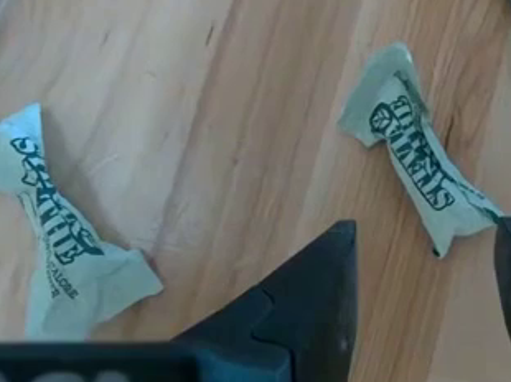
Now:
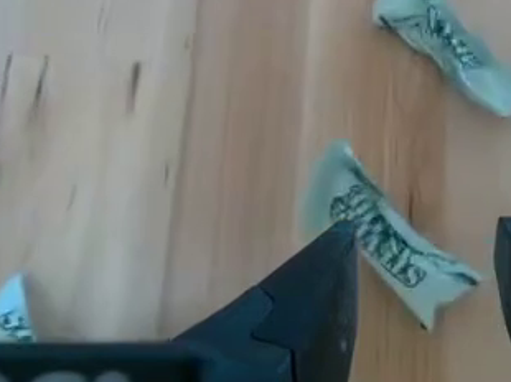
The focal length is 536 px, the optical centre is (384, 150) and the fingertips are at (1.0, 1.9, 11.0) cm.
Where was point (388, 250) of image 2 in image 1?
[422, 169]
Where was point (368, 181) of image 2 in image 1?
[416, 95]
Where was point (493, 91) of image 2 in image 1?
out of view
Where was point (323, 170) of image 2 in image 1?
[373, 72]
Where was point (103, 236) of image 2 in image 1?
[131, 85]
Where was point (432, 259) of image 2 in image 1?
[462, 188]
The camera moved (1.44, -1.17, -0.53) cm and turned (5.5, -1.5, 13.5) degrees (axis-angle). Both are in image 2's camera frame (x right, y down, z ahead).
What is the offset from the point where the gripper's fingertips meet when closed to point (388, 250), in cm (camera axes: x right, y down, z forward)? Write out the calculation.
Match in image 1: (422, 169)
Lens distortion: small
Without the rotation = (422, 169) rotated by (-5.5, 1.5, -13.5) degrees = (446, 209)
Disparity in x = 446 - 388 = 58 px
Pixels from centre = 446 - 384 = 62 px
Depth = (focal length * move right - pixels from centre * move ahead) / disparity = (536 * 1.44 - 62 * (-0.53)) / 58 = (771.84 - (-32.86)) / 58 = 804.7 / 58 = 13.9 cm
Right of the camera = (x - centre x) * depth / focal length = (388 - 384) * 13.9 / 536 = 0.1 cm
Down from the camera = (y - centre y) * depth / focal length = (250 - 150) * 13.9 / 536 = 2.6 cm
Offset = (right, down, depth) - fingertips = (0.1, 2.6, 13.9) - (1.0, 1.9, 11.0) = (-0.9, 0.7, 2.9) cm
Between the fingers? no
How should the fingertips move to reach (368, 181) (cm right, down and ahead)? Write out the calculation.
Match in image 1: (416, 95)
Lens distortion: small
Without the rotation = (416, 95) rotated by (-5.5, 1.5, -13.5) degrees = (422, 139)
Disparity in x = 422 - 368 = 54 px
Pixels from centre = 422 - 384 = 38 px
Depth = (focal length * move right - pixels from centre * move ahead) / disparity = (536 * 1.44 - 38 * (-0.53)) / 54 = (771.84 - (-20.14)) / 54 = 791.98 / 54 = 14.7 cm
Right of the camera = (x - centre x) * depth / focal length = (368 - 384) * 14.7 / 536 = -0.4 cm
Down from the camera = (y - centre y) * depth / focal length = (181 - 150) * 14.7 / 536 = 0.9 cm
Offset = (right, down, depth) - fingertips = (-0.4, 0.9, 14.7) - (1.0, 1.9, 11.0) = (-1.4, -1.0, 3.7) cm
Between the fingers? no
